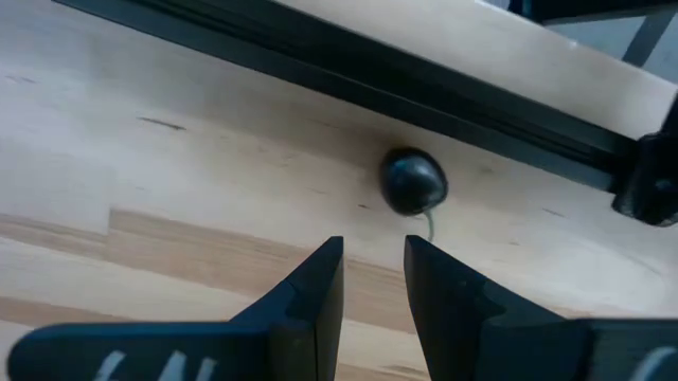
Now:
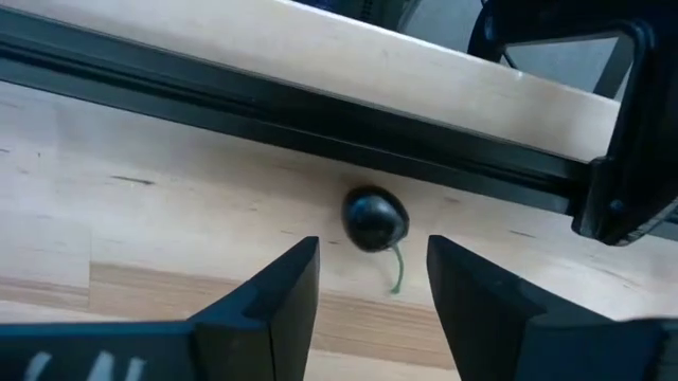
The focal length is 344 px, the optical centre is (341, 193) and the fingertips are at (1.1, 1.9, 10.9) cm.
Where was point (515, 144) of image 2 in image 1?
[562, 113]
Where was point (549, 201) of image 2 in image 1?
[591, 176]
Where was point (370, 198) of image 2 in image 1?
[411, 159]
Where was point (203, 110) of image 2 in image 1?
[253, 48]
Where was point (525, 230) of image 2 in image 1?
[559, 205]
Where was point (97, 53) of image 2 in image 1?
out of view
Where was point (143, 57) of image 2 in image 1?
out of view
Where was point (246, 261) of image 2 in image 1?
[272, 220]
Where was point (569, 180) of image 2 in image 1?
[615, 155]
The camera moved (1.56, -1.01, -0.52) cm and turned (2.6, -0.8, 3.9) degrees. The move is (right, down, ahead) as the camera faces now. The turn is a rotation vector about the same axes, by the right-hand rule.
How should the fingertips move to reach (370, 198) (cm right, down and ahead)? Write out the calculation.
In image 1: (411, 159)
Lens distortion: small
With the camera's turn undone = (411, 159) rotated by (-2.6, 0.8, -3.9) degrees = (414, 170)
Shift in x = 414 - 370 = 44 px
Pixels from centre = 414 - 341 = 73 px
Depth = (focal length * move right - pixels from centre * move ahead) / shift = (344 * 1.56 - 73 * (-0.52)) / 44 = (536.64 - (-37.96)) / 44 = 574.6 / 44 = 13.1 cm
Right of the camera = (x - centre x) * depth / focal length = (370 - 341) * 13.1 / 344 = 1.1 cm
Down from the camera = (y - centre y) * depth / focal length = (198 - 193) * 13.1 / 344 = 0.2 cm
Offset = (right, down, depth) - fingertips = (1.1, 0.2, 13.1) - (1.1, 1.9, 10.9) = (0.0, -1.7, 2.2) cm
Between the fingers? no
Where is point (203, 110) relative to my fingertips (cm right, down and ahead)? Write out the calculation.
In image 1: (253, 48)
Lens distortion: small
With the camera's turn undone = (253, 48) rotated by (-2.6, 0.8, -3.9) degrees = (251, 72)
Shift in x = 251 - 203 = 48 px
Pixels from centre = 251 - 341 = -90 px
Depth = (focal length * move right - pixels from centre * move ahead) / shift = (344 * 1.56 - (-90) * (-0.52)) / 48 = (536.64 - 46.8) / 48 = 489.84 / 48 = 10.2 cm
Right of the camera = (x - centre x) * depth / focal length = (203 - 341) * 10.2 / 344 = -4.1 cm
Down from the camera = (y - centre y) * depth / focal length = (110 - 193) * 10.2 / 344 = -2.5 cm
Offset = (right, down, depth) - fingertips = (-4.1, -2.5, 10.2) - (1.1, 1.9, 10.9) = (-5.2, -4.4, -0.7) cm
Between the fingers? no
